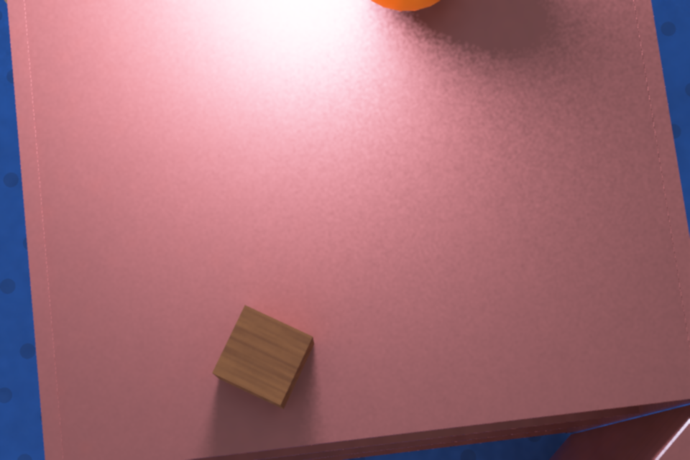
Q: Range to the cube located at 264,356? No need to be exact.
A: The cube located at 264,356 sits 25 inches from the camera.
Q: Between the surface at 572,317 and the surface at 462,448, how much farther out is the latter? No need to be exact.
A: Taking the surface at 572,317 as the reference, the surface at 462,448 is farther away by 16 inches.
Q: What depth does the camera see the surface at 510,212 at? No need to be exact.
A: In camera coordinates, the surface at 510,212 has a depth of 27 inches.
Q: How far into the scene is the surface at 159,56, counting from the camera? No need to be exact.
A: Looking through the camera, the surface at 159,56 is about 27 inches away.
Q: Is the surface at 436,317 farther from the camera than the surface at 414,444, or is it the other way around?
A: From the camera's viewpoint, the farther of the surface at 436,317 and the surface at 414,444 is the surface at 414,444.
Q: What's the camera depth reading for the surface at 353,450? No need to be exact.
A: Looking through the camera, the surface at 353,450 is about 37 inches away.
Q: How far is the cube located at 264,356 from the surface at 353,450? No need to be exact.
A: The cube located at 264,356 and the surface at 353,450 sit about 12 inches from each other.
